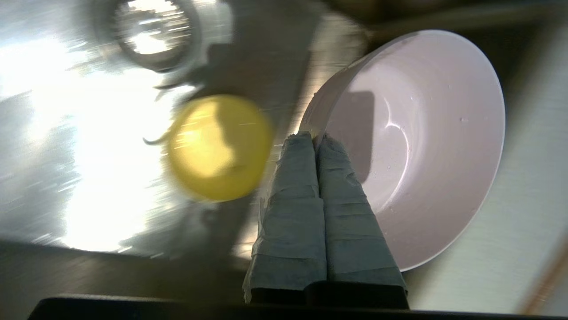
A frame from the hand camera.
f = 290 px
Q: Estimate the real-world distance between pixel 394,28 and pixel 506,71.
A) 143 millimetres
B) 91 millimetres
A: A) 143 millimetres
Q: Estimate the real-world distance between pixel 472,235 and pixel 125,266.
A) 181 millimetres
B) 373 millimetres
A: B) 373 millimetres
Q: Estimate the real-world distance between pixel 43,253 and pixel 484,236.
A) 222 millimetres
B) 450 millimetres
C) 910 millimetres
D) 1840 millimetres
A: B) 450 millimetres
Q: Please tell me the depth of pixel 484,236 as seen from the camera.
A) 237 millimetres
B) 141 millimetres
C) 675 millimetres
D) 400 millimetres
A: A) 237 millimetres
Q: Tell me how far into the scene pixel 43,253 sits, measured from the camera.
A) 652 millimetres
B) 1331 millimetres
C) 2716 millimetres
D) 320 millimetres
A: D) 320 millimetres
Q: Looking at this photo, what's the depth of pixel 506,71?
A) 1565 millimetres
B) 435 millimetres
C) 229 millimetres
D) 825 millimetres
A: C) 229 millimetres
